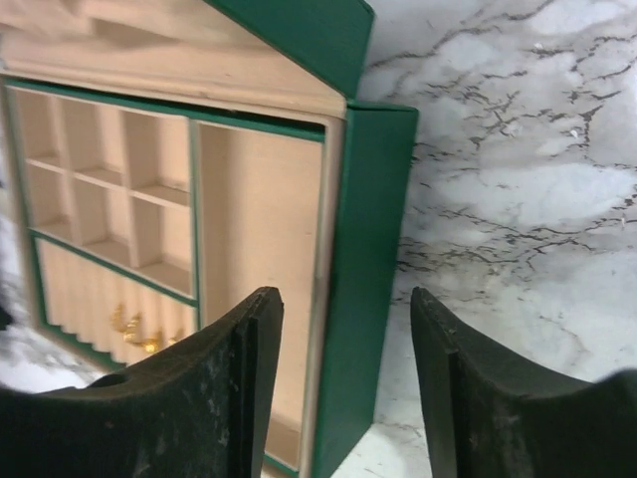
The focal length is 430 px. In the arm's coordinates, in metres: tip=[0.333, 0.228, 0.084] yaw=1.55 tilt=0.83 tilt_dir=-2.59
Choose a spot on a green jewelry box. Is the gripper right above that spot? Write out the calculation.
Green jewelry box: at (209, 169)
Where the gripper would land: (419, 256)
Offset right in the picture ≈ -0.070 m
Offset up in the picture ≈ 0.042 m
Picture right, in the arm's axes = (cos(yaw), sin(yaw)) = (cos(1.55), sin(1.55)) = (0.021, 1.000)
Picture up, in the arm's axes = (-sin(yaw), cos(yaw)) = (-1.000, 0.021)
Move = offset right · picture right + offset up · picture up = -0.070 · (0.021, 1.000) + 0.042 · (-1.000, 0.021) = (-0.043, -0.069) m
Goal = tip + move = (0.333, 0.228) + (-0.043, -0.069) = (0.290, 0.159) m
Distance to move = √((-0.043)² + (-0.069)²) = 0.081 m
Lined up (within 0.02 m)? 0.081 ≥ 0.02, so no
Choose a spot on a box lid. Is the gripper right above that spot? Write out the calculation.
Box lid: at (318, 30)
Where the gripper would land: (419, 256)
Offset right in the picture ≈ 0.001 m
Offset up in the picture ≈ 0.082 m
Picture right, in the arm's axes = (cos(yaw), sin(yaw)) = (cos(1.55), sin(1.55)) = (0.021, 1.000)
Picture up, in the arm's axes = (-sin(yaw), cos(yaw)) = (-1.000, 0.021)
Move = offset right · picture right + offset up · picture up = 0.001 · (0.021, 1.000) + 0.082 · (-1.000, 0.021) = (-0.082, 0.003) m
Goal = tip + move = (0.333, 0.228) + (-0.082, 0.003) = (0.251, 0.231) m
Distance to move = √((-0.082)² + 0.003²) = 0.082 m
Lined up (within 0.02 m)? 0.082 ≥ 0.02, so no
